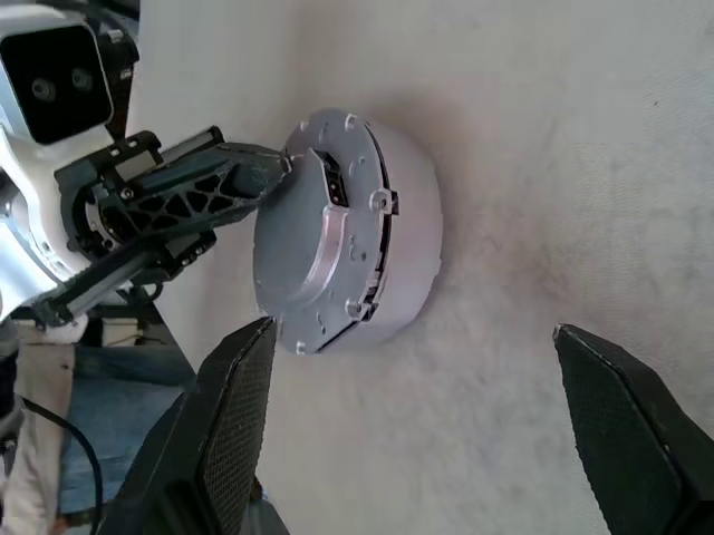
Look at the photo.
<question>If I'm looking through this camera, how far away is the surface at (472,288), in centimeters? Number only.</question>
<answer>14.6</answer>
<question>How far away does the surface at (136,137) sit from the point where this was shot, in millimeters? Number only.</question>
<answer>177</answer>
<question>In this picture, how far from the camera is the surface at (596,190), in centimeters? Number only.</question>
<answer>11.8</answer>
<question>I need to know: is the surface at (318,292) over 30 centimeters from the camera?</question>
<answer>No</answer>
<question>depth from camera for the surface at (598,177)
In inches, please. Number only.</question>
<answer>4.6</answer>
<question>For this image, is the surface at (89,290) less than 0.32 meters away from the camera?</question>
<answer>Yes</answer>
